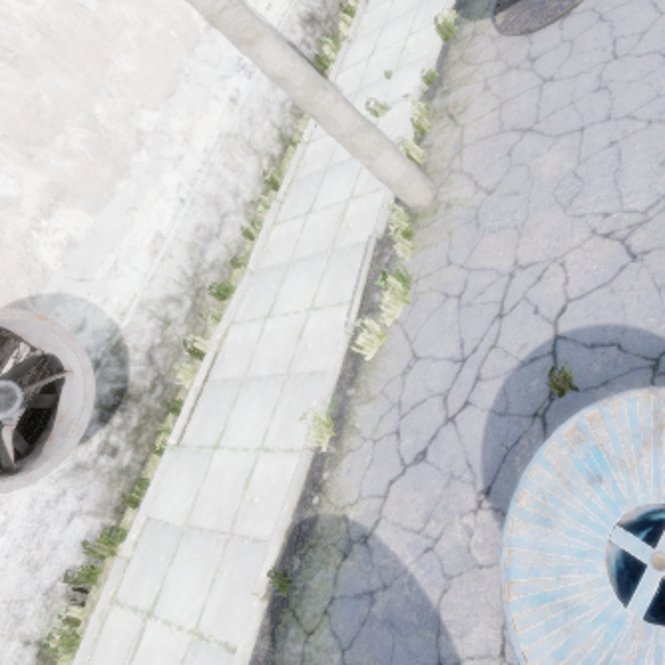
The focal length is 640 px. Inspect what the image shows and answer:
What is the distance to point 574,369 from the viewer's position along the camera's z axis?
5700mm

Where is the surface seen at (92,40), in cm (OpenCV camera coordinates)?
(-393, -483, 1015)

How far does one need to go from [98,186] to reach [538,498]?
27.4ft

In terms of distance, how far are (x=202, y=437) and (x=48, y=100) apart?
5569 mm

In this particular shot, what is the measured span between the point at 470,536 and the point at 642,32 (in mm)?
5993

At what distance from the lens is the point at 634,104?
6.51 m

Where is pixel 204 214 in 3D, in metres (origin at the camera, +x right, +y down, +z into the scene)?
(-2.25, -2.18, 11.35)

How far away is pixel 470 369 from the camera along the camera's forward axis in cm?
659

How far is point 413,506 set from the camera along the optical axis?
251 inches

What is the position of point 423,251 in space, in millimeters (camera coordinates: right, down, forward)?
(1174, -1072, 8023)

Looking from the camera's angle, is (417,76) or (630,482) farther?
(417,76)

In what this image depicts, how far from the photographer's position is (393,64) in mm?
11253

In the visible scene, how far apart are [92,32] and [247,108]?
3070 mm

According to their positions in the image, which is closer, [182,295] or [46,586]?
[46,586]

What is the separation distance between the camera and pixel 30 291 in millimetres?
9452

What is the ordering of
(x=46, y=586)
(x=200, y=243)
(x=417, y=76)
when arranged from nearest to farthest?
(x=46, y=586), (x=417, y=76), (x=200, y=243)

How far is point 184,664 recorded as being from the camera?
7.72 m

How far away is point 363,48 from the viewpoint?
41.1 feet

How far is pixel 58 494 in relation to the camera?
963 cm

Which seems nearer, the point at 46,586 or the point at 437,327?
the point at 437,327

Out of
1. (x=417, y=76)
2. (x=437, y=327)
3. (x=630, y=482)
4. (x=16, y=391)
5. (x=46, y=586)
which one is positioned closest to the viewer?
(x=630, y=482)

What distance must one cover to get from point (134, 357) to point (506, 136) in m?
6.54

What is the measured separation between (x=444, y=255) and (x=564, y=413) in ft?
8.95
